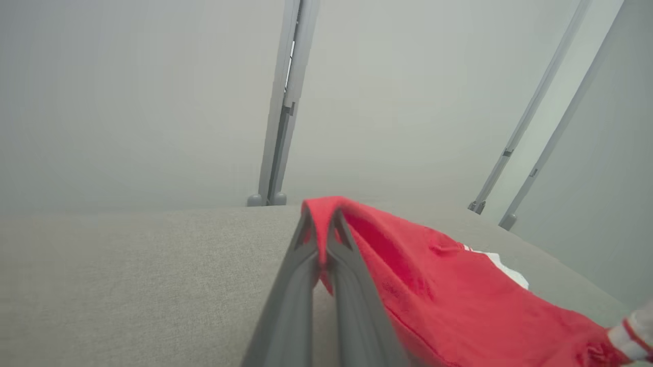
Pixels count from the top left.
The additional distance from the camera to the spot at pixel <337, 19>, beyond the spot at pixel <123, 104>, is 5 inches.
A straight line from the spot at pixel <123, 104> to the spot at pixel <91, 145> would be 4 inches long.
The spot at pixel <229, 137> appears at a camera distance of 23 inches.
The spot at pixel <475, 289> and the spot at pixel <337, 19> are 24 inches apart.
